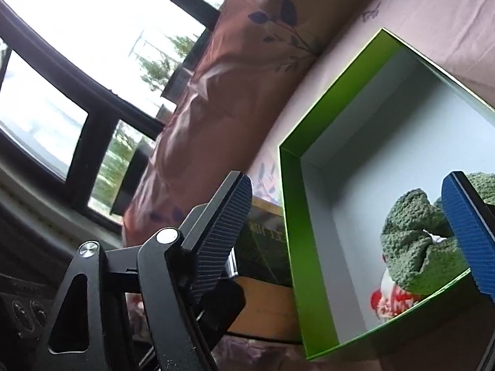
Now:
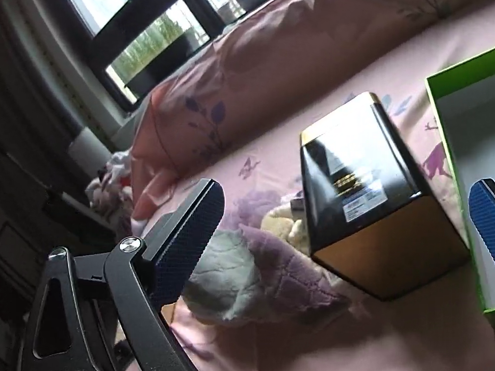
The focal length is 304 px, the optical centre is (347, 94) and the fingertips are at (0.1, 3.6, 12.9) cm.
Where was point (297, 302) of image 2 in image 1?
[244, 358]
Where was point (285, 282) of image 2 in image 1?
[231, 345]
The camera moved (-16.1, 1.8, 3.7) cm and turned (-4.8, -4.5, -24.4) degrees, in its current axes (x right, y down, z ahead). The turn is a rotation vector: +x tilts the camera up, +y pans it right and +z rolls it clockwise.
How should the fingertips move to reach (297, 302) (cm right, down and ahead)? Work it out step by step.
In image 1: (244, 358)
Lens distortion: too large to triangulate
Depth by eye ≈ 22.8 cm
Right of the camera ≈ -4.6 cm
Down from the camera ≈ 19.1 cm
Offset = (right, down, depth) - fingertips = (-4.6, 19.1, 22.8) - (0.1, 3.6, 12.9) = (-4.7, 15.5, 9.9) cm
Between the fingers? no
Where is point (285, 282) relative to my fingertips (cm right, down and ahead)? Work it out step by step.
In image 1: (231, 345)
Lens distortion: too large to triangulate
Depth by eye ≈ 23.8 cm
Right of the camera ≈ -5.7 cm
Down from the camera ≈ 17.4 cm
Offset = (right, down, depth) - fingertips = (-5.7, 17.4, 23.8) - (0.1, 3.6, 12.9) = (-5.8, 13.8, 10.9) cm
Between the fingers? no
